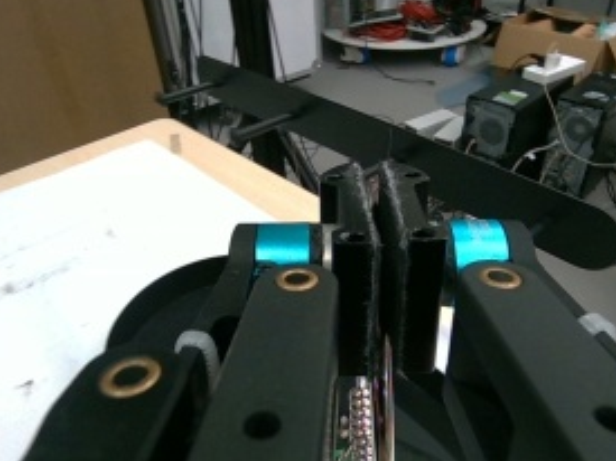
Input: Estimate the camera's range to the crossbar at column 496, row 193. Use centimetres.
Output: About 18 cm.
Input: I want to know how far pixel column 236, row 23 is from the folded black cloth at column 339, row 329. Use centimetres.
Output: Not in frame.
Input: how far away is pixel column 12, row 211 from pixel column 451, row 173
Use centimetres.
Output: About 51 cm.
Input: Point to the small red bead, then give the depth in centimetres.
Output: Not found.
